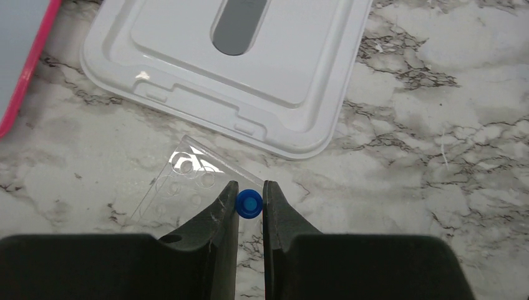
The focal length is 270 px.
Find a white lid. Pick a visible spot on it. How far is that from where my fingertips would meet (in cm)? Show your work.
Where the fingertips would meet: at (253, 187), depth ≈ 14.9 cm
White lid: at (263, 95), depth ≈ 22.3 cm
Ahead = object depth - fingertip depth = 22.3 - 14.9 = 7.4 cm
Right of the fingertips ≈ 0.4 cm
Down from the fingertips ≈ -6.6 cm
Straight-line distance = √(ahead² + right² + down²) = √(7.4² + 0.4² + (-6.6)²) = 9.9 cm
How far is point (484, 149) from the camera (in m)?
0.263
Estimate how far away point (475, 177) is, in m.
0.257
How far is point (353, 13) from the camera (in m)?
0.249
